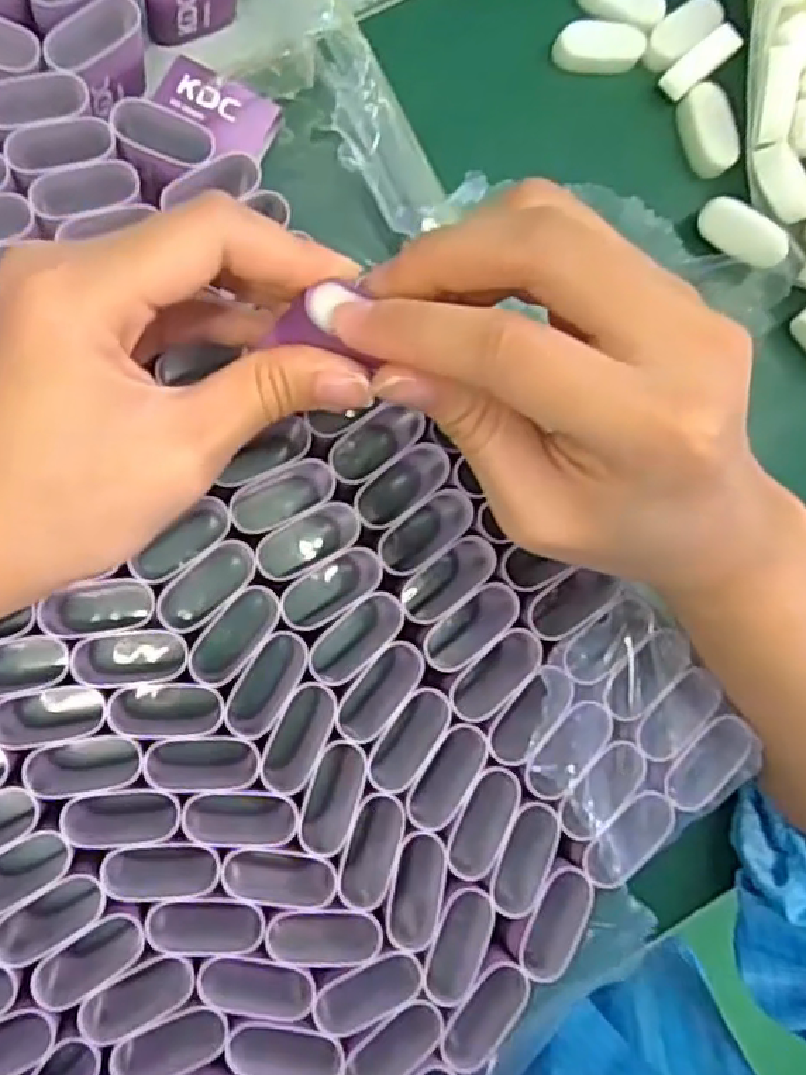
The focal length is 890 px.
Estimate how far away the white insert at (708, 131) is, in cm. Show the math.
Opposite edges: (695, 85), (719, 177)
Actual size ≈ 3.6 cm
Apparent size = √((719 - 695)² + (177 - 85)²) = 95 px
Distance = focal length · actual size / apparent size = 890 · 3.6 / 95 = 33.7 cm
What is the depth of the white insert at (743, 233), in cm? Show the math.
Opposite edges: (701, 209), (784, 261)
Actual size ≈ 3.7 cm
Apparent size = √((784 - 701)² + (261 - 209)²) = 98 px
Distance = focal length · actual size / apparent size = 890 · 3.7 / 98 = 33.6 cm
